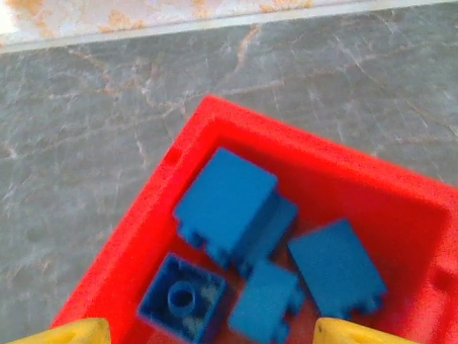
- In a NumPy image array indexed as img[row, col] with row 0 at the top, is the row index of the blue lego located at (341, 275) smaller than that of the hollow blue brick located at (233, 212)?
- No
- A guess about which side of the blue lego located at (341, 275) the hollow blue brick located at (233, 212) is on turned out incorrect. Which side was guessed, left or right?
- Right
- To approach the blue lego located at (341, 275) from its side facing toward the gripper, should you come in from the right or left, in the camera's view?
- Left
